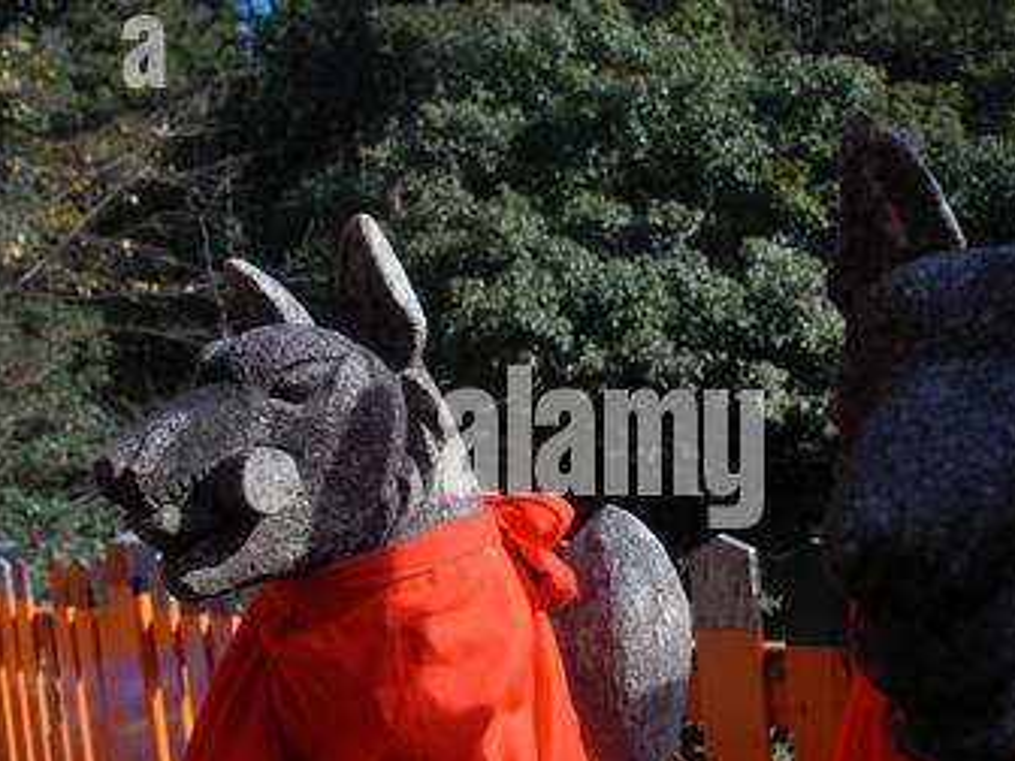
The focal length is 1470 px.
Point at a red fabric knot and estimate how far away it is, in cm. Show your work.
Position in the image: (536, 536)
Edges: (515, 493), (569, 596)
Span in pixels = √((569 − 515)² + (596 − 493)²) = 116 px
Actual span ≈ 10.0 cm
Distance = focal length × actual span / span in pixels = 1470 × 10.0 / 116 = 126.7 cm
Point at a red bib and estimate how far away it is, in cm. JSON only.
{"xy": [397, 735], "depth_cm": 110.6}
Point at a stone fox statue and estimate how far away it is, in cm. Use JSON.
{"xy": [397, 632], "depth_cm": 112.1}
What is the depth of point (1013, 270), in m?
0.852
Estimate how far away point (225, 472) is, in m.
1.092
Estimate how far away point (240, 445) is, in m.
1.115
